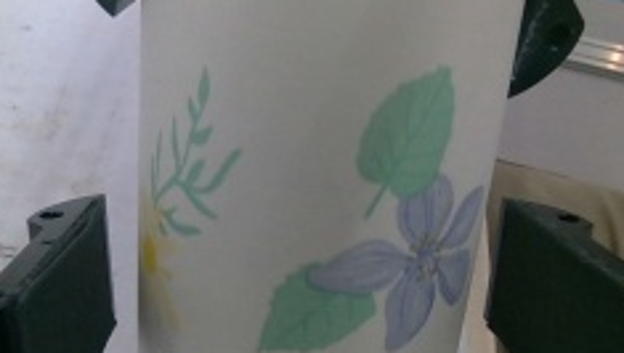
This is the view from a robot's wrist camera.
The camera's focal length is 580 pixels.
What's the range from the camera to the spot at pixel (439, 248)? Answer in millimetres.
85 millimetres.

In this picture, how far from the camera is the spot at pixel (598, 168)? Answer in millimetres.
1072 millimetres.

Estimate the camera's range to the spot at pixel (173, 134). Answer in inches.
3.2 inches.

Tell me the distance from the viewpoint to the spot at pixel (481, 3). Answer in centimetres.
8.0 centimetres.

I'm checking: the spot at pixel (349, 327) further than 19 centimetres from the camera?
No.

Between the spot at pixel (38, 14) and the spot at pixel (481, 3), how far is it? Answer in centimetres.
23.7 centimetres.

